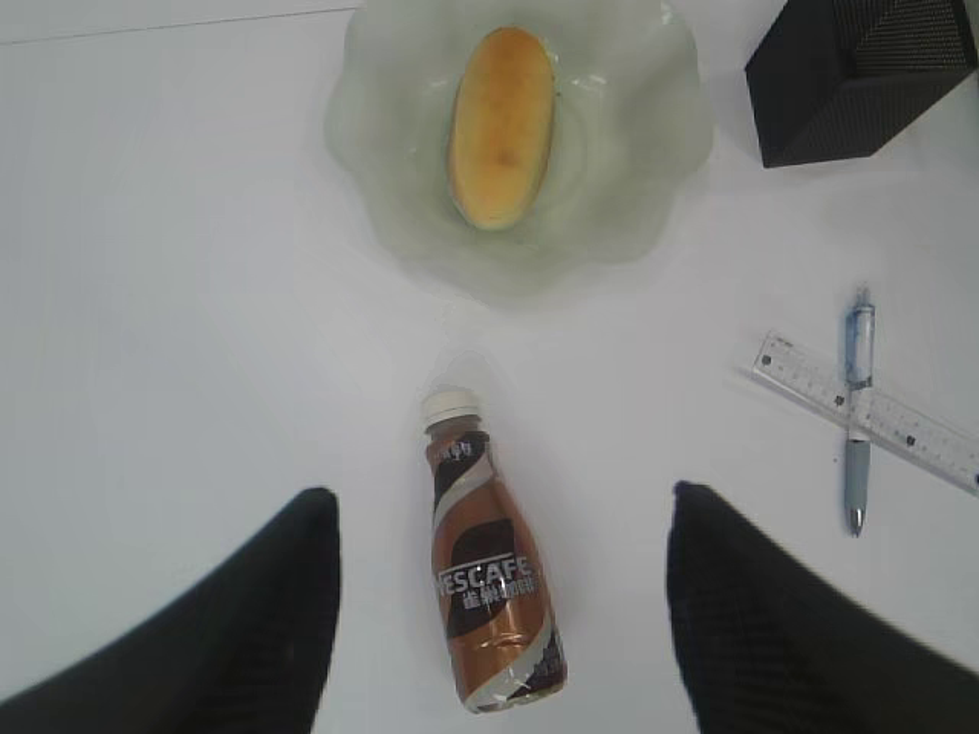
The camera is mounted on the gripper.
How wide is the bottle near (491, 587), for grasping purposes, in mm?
53 mm
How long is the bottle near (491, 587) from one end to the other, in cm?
16.4 cm
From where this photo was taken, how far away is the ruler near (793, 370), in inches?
18.1 in
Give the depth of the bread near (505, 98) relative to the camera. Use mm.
419 mm
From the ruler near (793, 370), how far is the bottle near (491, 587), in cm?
22.6 cm
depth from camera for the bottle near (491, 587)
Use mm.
378 mm
